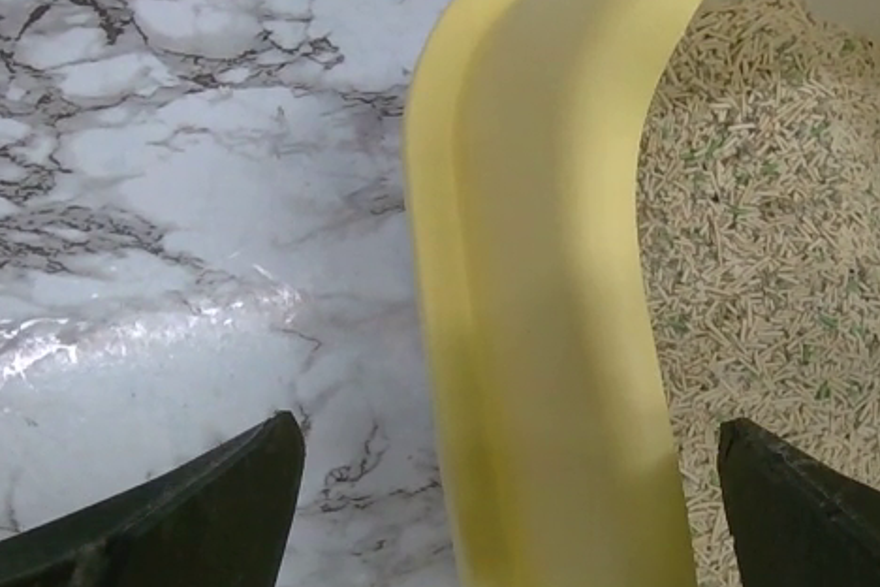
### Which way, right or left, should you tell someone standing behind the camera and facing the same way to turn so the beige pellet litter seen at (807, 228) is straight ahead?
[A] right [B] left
[A] right

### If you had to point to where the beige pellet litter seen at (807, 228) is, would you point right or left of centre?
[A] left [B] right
[B] right

